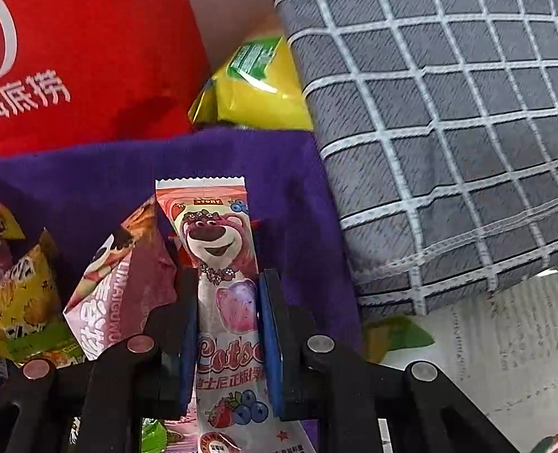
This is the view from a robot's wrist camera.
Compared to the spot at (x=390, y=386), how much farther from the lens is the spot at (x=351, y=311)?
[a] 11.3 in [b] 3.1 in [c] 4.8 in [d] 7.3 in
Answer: [b] 3.1 in
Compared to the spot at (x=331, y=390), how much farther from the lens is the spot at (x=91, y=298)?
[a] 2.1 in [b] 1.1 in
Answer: [a] 2.1 in
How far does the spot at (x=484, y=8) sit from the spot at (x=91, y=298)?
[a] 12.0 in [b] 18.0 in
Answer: [a] 12.0 in
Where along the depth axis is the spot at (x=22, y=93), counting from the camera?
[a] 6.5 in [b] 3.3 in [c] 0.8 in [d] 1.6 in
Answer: [a] 6.5 in
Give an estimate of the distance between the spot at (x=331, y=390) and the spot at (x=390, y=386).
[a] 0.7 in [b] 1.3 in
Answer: [a] 0.7 in
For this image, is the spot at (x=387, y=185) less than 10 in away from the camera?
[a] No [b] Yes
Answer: [b] Yes
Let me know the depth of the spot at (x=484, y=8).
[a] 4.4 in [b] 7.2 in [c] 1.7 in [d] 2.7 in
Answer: [b] 7.2 in
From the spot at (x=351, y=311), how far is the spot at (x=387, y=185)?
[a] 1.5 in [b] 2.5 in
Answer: [b] 2.5 in
